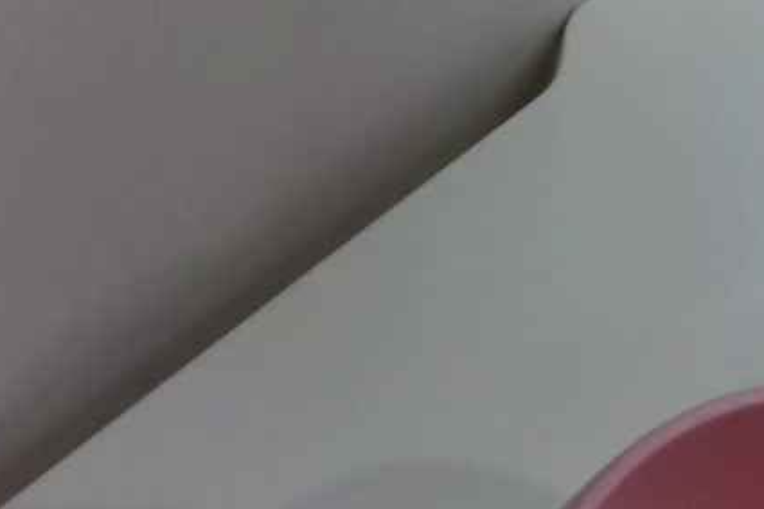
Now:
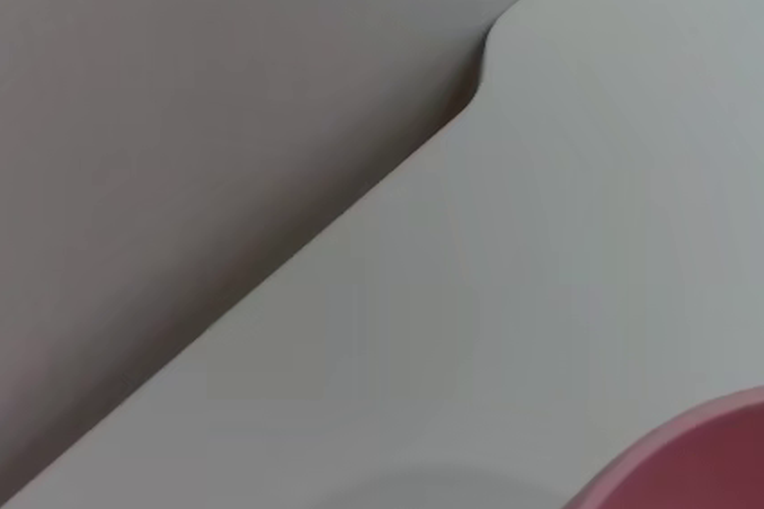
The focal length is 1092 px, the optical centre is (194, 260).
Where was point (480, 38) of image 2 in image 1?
[562, 23]
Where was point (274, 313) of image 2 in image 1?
[350, 278]
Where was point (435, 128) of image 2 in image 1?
[509, 112]
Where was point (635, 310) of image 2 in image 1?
[706, 294]
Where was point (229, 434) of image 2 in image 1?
[303, 389]
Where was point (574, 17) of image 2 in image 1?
[654, 9]
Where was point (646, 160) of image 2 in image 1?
[721, 152]
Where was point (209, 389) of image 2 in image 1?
[285, 346]
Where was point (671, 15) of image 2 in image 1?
[750, 13]
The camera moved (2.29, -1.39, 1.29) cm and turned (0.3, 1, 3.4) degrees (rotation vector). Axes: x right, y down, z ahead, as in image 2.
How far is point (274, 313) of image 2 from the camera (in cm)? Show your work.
Match in image 1: (350, 278)
Lens distortion: small
With the camera's turn undone = (350, 278) rotated by (-0.3, -1, -3.4) degrees = (332, 275)
Parallax in x = 332 - 274 = 58 px
Pixels from centre = 332 - 194 = 138 px
Depth = (focal length * move right - pixels from centre * move ahead) / parallax = (1092 * 2.29 - 138 * 1.29) / 58 = (2500.68 - 178.02) / 58 = 2322.66 / 58 = 40.0 cm
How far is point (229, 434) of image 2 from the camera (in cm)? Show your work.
Match in image 1: (303, 389)
Lens distortion: small
With the camera's turn undone = (303, 389) rotated by (-0.3, -1, -3.4) degrees = (291, 388)
Parallax in x = 291 - 229 = 62 px
Pixels from centre = 291 - 194 = 97 px
Depth = (focal length * move right - pixels from centre * move ahead) / parallax = (1092 * 2.29 - 97 * 1.29) / 62 = (2500.68 - 125.13) / 62 = 2375.55 / 62 = 38.3 cm
